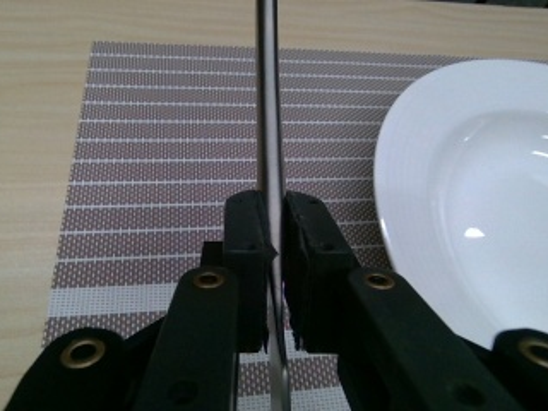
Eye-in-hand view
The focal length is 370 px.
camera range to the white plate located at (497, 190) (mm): 204
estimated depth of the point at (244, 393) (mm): 136
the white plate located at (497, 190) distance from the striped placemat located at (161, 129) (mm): 178
